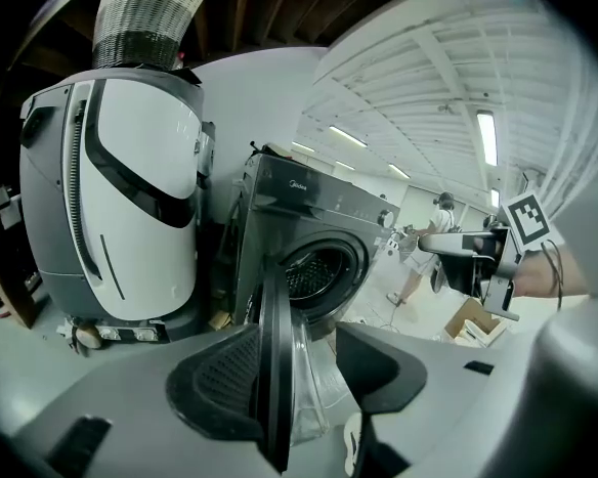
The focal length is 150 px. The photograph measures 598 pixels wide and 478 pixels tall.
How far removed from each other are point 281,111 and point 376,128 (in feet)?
8.979

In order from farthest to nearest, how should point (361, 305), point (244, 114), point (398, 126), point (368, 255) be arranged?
point (398, 126) → point (361, 305) → point (244, 114) → point (368, 255)

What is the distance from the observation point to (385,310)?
1.829 m

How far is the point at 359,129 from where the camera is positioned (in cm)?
334.3

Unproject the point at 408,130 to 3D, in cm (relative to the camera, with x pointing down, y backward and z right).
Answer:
(-226.8, -245.9, 223.4)

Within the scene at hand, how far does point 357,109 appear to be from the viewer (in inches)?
99.07

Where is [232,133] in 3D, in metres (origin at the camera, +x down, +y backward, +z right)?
(-1.071, -1.334, -0.659)

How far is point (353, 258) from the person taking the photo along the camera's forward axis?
1.959ft

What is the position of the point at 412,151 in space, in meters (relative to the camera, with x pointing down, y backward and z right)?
(-2.274, -3.202, 2.894)

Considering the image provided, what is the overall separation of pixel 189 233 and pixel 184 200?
0.567 ft

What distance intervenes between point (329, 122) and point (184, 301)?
15.446ft

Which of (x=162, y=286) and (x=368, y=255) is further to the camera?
(x=368, y=255)

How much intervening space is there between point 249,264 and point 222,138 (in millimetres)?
1514

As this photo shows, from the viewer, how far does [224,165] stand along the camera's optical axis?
1439 mm

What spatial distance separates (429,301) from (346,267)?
3.090m

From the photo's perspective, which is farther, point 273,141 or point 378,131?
point 378,131

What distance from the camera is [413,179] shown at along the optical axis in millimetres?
4698

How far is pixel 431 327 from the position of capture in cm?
170.3

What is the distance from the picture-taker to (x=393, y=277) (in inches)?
101.22

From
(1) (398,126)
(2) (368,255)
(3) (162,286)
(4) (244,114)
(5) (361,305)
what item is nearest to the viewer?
(3) (162,286)

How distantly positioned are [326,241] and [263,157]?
308 mm

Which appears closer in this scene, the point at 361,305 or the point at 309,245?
the point at 309,245

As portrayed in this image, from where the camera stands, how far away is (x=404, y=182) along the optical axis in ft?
16.606
